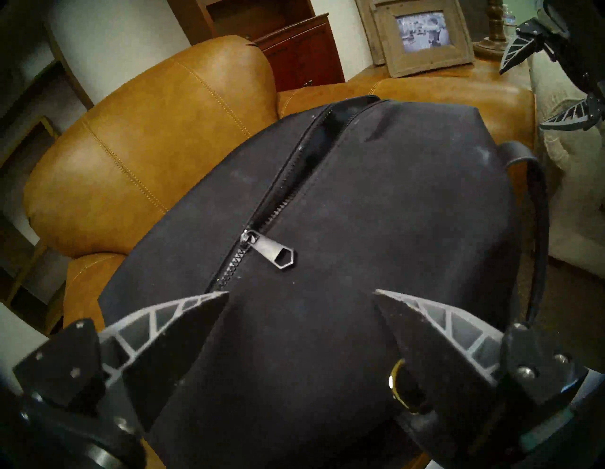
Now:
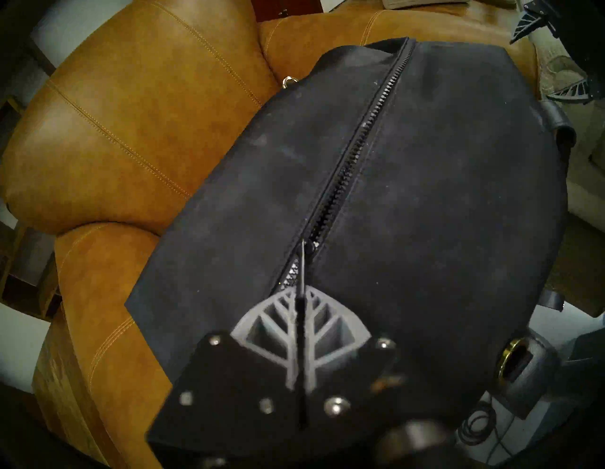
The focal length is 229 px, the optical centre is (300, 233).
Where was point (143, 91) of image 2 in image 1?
[166, 142]
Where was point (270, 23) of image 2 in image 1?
[287, 93]
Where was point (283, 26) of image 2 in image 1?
[297, 94]
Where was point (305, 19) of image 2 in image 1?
[318, 89]
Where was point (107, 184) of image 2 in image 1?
[122, 218]
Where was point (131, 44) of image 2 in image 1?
[160, 98]
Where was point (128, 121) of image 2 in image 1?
[150, 166]
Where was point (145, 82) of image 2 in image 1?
[169, 134]
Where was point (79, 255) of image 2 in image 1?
[85, 277]
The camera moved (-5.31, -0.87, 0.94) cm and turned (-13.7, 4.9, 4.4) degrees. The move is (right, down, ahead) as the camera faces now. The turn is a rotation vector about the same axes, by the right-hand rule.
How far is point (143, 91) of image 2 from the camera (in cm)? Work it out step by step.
Match in image 1: (166, 142)
Lens distortion: too large to triangulate
Depth by eye ≈ 39.4 cm
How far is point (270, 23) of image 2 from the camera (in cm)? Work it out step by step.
Match in image 1: (287, 93)
Lens distortion: too large to triangulate
Depth by eye ≈ 56.7 cm
